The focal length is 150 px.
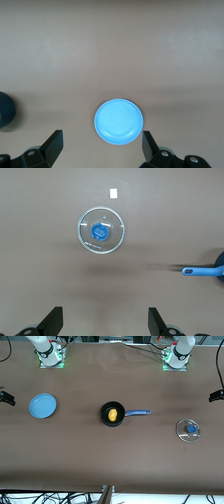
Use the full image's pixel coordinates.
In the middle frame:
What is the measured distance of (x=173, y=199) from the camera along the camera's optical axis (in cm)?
49.9

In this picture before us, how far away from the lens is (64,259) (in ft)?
1.847

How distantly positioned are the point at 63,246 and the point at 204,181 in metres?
0.544

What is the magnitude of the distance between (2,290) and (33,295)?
0.423 ft

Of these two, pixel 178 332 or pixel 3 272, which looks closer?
pixel 178 332

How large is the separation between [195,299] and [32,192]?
0.748m

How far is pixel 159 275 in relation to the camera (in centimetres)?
57.5

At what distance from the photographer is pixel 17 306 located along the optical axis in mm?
620

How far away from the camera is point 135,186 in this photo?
490 millimetres

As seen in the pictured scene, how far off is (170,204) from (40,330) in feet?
1.713

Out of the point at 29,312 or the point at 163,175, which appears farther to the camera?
the point at 29,312

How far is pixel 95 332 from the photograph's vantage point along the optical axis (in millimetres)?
648

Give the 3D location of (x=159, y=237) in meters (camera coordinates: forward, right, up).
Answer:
(0.535, 0.176, 0.054)

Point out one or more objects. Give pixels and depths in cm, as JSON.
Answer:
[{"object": "handle", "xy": [204, 271], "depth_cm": 48.0}]

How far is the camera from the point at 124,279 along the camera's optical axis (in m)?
0.581

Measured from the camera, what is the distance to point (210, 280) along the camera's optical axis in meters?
0.577

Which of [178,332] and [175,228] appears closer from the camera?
[178,332]

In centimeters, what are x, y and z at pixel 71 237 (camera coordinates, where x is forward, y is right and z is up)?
(54.1, -14.8, 5.2)
